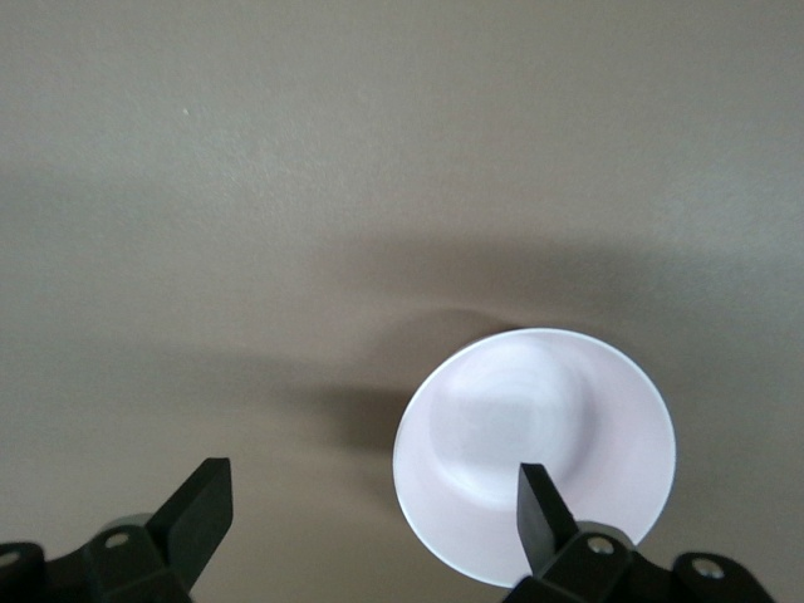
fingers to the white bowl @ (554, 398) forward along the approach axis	8.2 centimetres.
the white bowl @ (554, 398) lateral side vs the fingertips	Right.
